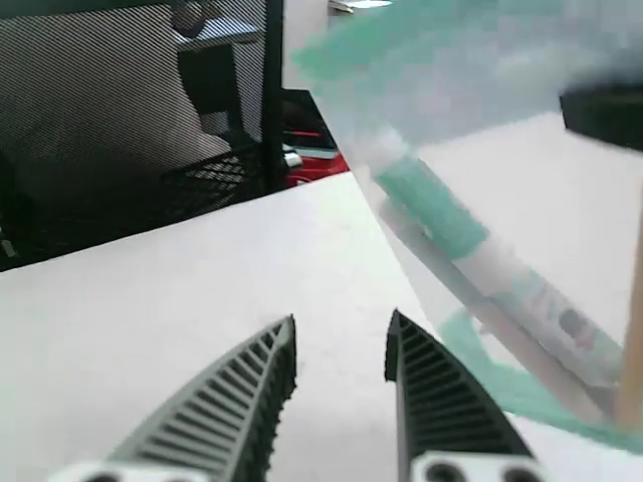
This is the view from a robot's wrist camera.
Q: distance between the spot at [266, 204] and the spot at [218, 449] in centimeters? -> roughly 48.6cm
Give the depth of the spot at [255, 413] relative to the camera. Use centimeters. -> roughly 9.3cm
how far apart the spot at [44, 331] and the spot at [255, 413]
Use centimeters. -> roughly 38.2cm
Need depth of the spot at [105, 331] from the camera. Use centimeters. -> roughly 39.0cm
